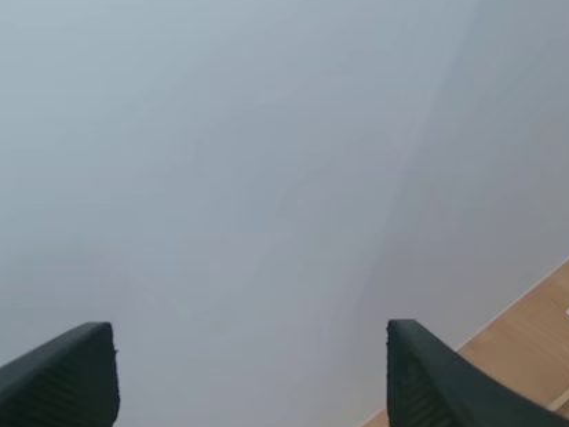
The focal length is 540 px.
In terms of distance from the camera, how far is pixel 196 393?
0.57 metres

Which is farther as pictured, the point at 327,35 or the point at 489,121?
the point at 489,121

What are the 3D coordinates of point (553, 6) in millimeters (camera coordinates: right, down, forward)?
(283, -219, 549)

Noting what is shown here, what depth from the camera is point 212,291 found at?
0.54 m

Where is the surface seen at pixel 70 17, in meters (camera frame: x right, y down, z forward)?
(-0.163, -0.150, 0.411)

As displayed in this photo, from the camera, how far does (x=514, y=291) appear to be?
2.244ft

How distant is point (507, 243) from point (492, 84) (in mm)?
202

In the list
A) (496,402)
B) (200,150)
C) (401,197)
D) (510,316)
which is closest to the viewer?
(496,402)

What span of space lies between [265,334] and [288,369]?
0.06 meters

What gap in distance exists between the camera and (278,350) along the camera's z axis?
0.59 m

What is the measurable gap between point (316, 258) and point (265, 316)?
81mm

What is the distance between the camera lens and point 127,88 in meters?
0.44

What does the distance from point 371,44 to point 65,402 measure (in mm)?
462

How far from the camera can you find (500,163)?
1.971 feet

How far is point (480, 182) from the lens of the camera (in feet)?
1.97

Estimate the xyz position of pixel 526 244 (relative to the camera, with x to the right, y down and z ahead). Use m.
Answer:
(0.303, 0.039, 0.660)

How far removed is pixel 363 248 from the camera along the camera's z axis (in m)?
0.58

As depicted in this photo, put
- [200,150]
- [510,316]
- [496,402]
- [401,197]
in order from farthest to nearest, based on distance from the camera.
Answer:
[510,316], [401,197], [200,150], [496,402]

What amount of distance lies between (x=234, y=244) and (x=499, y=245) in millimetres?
332

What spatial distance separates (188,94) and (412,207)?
0.27 metres

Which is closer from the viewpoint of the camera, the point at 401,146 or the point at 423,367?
the point at 423,367

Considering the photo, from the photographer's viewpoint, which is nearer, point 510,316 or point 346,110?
point 346,110

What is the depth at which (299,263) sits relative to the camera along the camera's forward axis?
0.56 m
